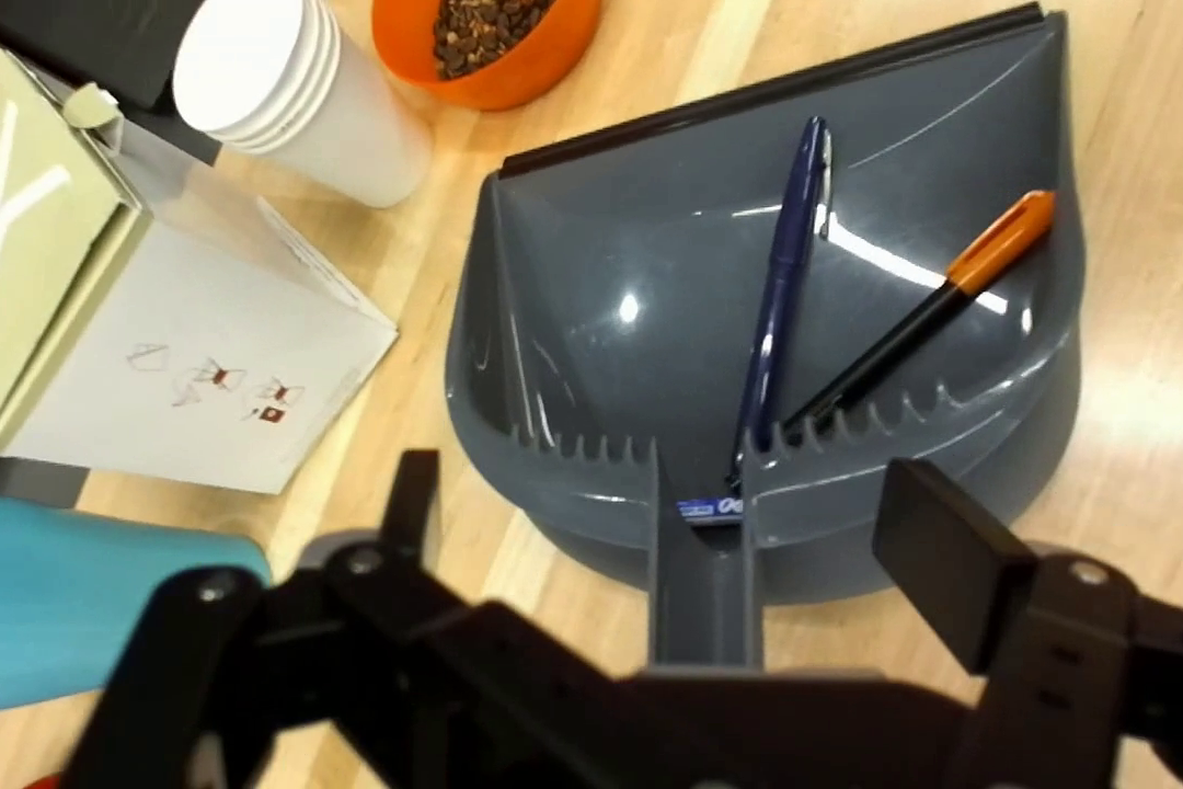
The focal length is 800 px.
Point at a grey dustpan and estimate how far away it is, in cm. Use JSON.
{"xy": [603, 285], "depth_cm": 35.8}
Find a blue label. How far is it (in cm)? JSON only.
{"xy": [713, 510], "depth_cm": 29.5}
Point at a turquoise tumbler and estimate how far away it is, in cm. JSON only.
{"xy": [66, 603], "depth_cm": 32.5}
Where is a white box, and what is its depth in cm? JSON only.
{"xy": [185, 352], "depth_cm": 33.4}
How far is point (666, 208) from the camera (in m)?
0.349
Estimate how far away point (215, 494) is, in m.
0.474
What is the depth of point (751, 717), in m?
0.087
